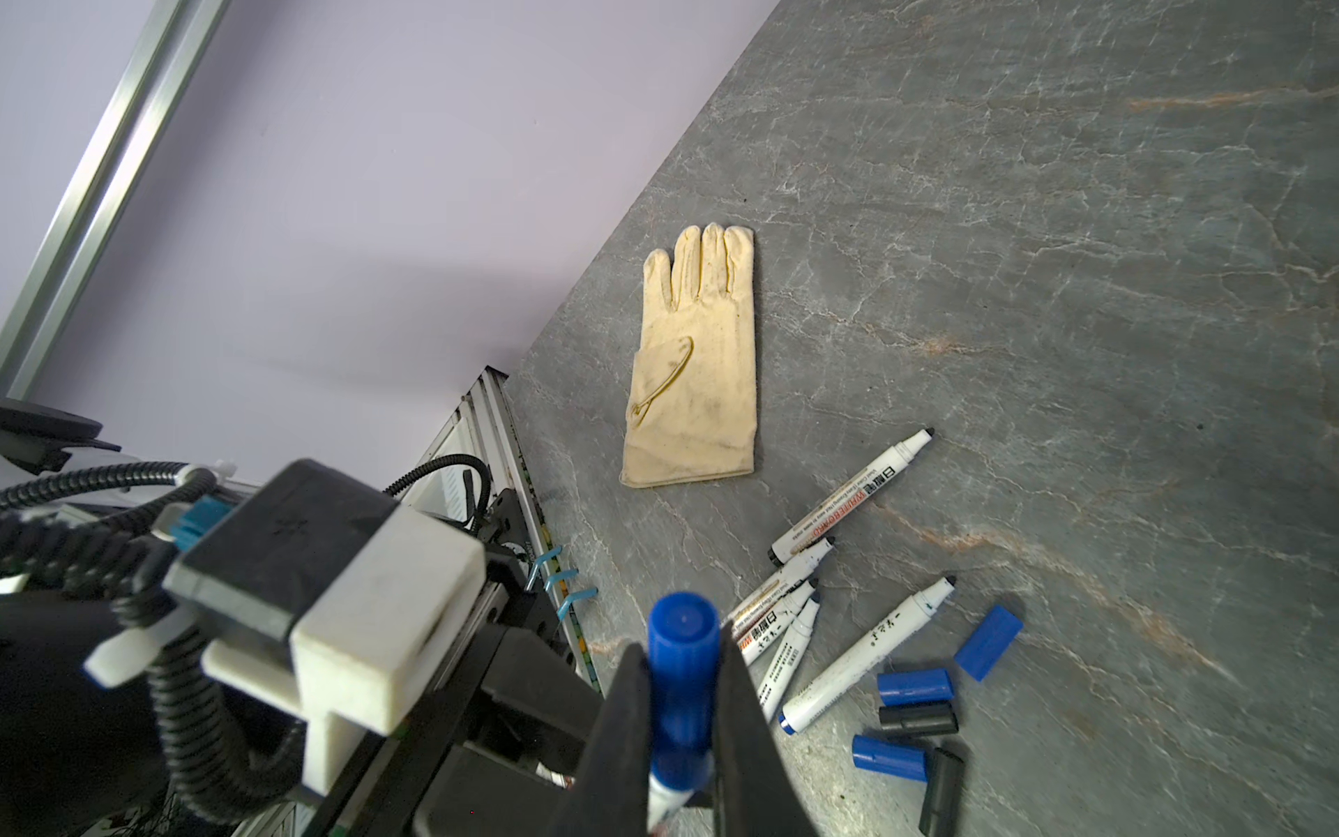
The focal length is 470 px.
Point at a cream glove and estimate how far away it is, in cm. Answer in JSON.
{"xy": [694, 379], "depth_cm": 41.0}
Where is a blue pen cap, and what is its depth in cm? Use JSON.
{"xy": [685, 620], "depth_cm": 8.2}
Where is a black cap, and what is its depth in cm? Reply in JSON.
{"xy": [946, 765], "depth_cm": 22.0}
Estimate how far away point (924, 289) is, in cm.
31.4
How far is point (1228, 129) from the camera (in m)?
0.241
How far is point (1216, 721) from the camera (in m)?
0.182
